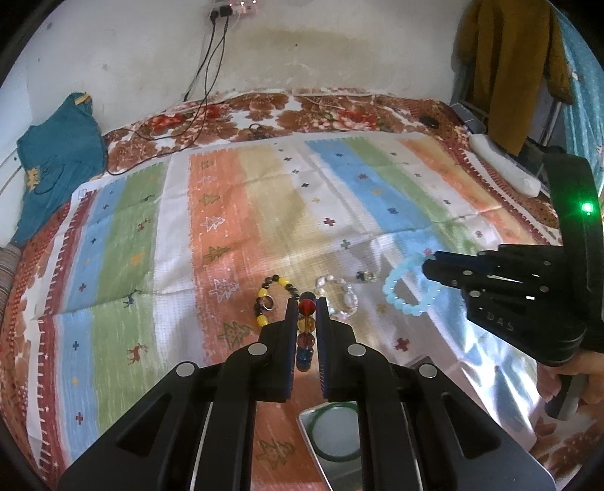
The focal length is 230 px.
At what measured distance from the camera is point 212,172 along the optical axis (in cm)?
47.0

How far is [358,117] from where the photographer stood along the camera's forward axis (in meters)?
0.744

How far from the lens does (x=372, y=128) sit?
0.730m

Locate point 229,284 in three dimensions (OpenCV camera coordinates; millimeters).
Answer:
(-105, 49, 304)

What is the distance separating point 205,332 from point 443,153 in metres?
0.873

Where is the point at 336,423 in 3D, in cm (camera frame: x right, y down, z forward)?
(3.3, 18.6, 19.6)

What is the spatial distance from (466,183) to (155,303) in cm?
81.6

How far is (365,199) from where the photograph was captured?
0.444 meters

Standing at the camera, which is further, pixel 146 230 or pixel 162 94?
pixel 162 94

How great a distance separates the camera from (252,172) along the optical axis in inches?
18.83

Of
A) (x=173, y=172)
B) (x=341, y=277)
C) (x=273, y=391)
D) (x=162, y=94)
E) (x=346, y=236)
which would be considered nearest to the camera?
(x=273, y=391)

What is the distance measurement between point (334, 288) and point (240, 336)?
0.140 metres

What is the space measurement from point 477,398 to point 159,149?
2.945ft

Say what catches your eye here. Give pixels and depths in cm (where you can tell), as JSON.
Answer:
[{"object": "pearly bracelet", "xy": [339, 297]}, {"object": "multicoloured bead bracelet", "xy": [305, 328]}, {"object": "teal garment", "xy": [56, 166]}, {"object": "metal tray", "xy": [341, 434], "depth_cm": 18.8}]

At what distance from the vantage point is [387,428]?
4.1 centimetres

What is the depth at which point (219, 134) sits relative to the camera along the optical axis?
0.606 metres

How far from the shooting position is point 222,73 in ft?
2.099

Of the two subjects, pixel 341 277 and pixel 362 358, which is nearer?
pixel 362 358
